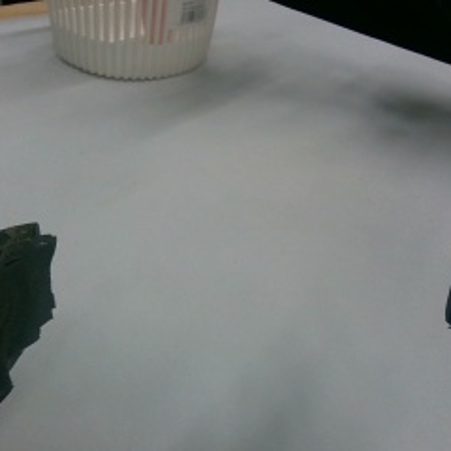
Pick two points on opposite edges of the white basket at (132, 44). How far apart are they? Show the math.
True size ≈ 13.5 cm
Opposite edges: (53, 40), (209, 40)
Size in the image = 209 - 53 = 156 px
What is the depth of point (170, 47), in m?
0.34
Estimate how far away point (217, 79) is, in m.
0.38
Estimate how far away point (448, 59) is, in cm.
58.4
